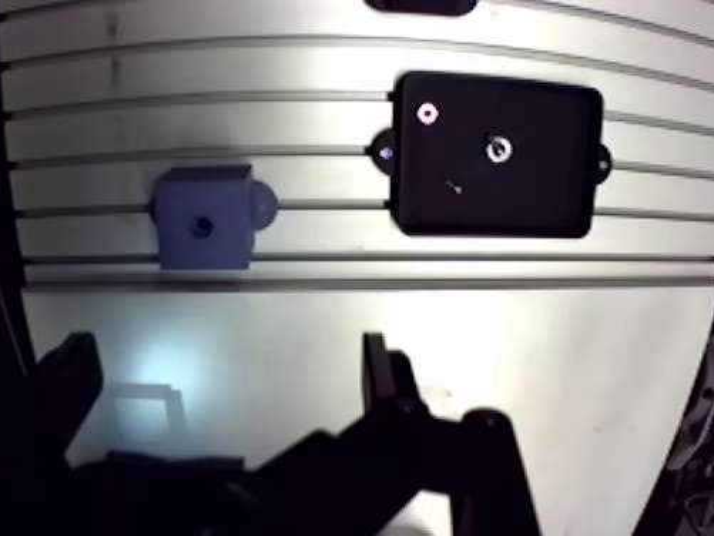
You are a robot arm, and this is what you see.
**Question:** Give the depth of pixel (587, 90) relative to the camera. A rough figure will do.
**Answer:** 18 inches

**Question:** What is the distance between pixel (587, 90) and pixel (679, 107), measured point to point? A rough figure will do.
**Answer:** 5 inches

**Question:** Report the depth value at pixel (324, 140). A rough figure will do.
**Answer:** 19 inches

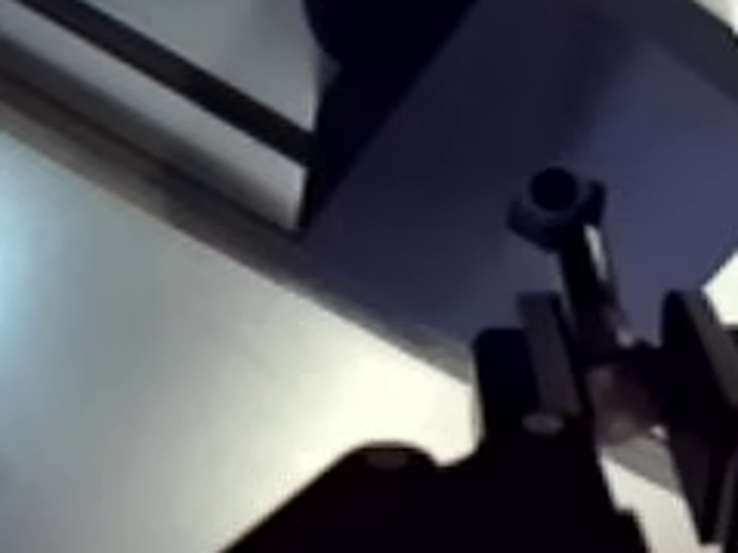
**Question:** Give the depth of pixel (328, 304) relative to the camera. A rough figure will do.
**Answer:** 12 inches

**Question:** What is the distance between pixel (674, 41) and pixel (328, 304), measured point to point? A rough figure will do.
**Answer:** 5 inches

**Question:** Report the depth value at pixel (273, 66). A rough figure will do.
**Answer:** 11 inches

